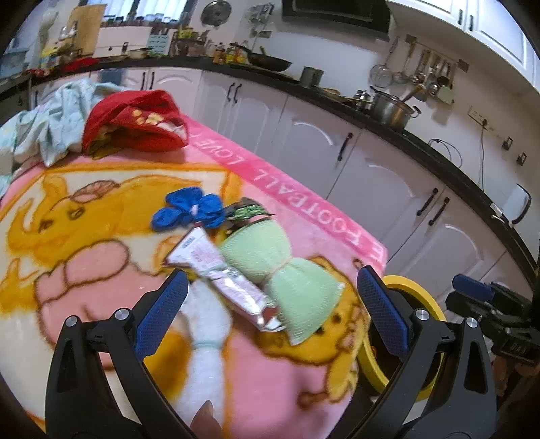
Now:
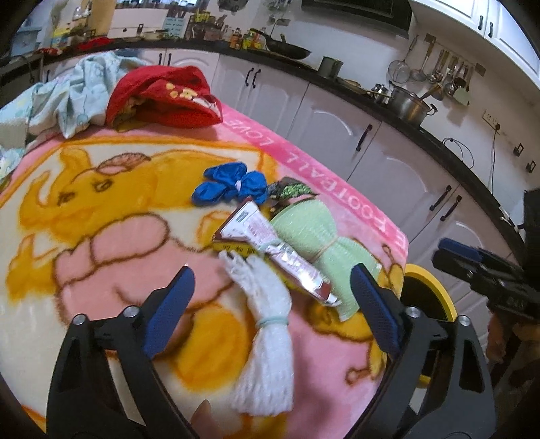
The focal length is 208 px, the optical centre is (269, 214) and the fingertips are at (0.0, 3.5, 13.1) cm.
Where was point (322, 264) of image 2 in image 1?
[270, 287]
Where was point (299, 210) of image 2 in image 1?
[248, 232]
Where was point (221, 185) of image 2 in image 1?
[177, 211]
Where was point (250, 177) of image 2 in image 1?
[205, 201]
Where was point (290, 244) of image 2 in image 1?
[237, 268]
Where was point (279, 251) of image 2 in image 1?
[222, 276]
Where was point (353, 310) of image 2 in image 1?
[306, 333]
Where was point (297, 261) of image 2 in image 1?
[240, 286]
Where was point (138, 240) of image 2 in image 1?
[103, 264]
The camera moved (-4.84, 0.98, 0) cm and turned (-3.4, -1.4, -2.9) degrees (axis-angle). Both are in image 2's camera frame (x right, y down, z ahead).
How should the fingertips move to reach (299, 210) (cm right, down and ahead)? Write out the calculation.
Match in image 1: (248, 232)
Lens distortion: small
With the camera's turn undone = (248, 232) rotated by (3.4, 1.4, 2.9) degrees = (253, 219)
Disparity in x = 253 − 299 = -46 px
Pixels from centre = 253 − 269 = -16 px
Depth = (focal length × move right − pixels from centre × move ahead) ÷ disparity = (208 × (-4.84) − (-16) × 0) ÷ (-46) = (-1006.72 − 0) ÷ (-46) = -1006.72 ÷ (-46) = 21.9 cm
Right of the camera = (x − centre x) × depth ÷ focal length = (299 − 269) × 21.9 ÷ 208 = 3.2 cm
Down from the camera = (y − centre y) × depth ÷ focal length = (210 − 214) × 21.9 ÷ 208 = -0.4 cm
From the fingertips = (right, down, depth) − fingertips = (3.2, -0.4, 21.9) − (0.0, 3.5, 13.1) = (3.2, -3.9, 8.8) cm
Would the fingertips close on that exact spot? no
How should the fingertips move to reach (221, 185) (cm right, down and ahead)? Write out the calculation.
Match in image 1: (177, 211)
Lens distortion: too large to triangulate
Estimated depth ≈ 23.4 cm
Right of the camera ≈ -5.6 cm
Down from the camera ≈ -3.3 cm
From the fingertips = (right, down, depth) − fingertips = (-5.6, -3.3, 23.4) − (0.0, 3.5, 13.1) = (-5.6, -6.8, 10.3) cm
Would the fingertips close on that exact spot? no
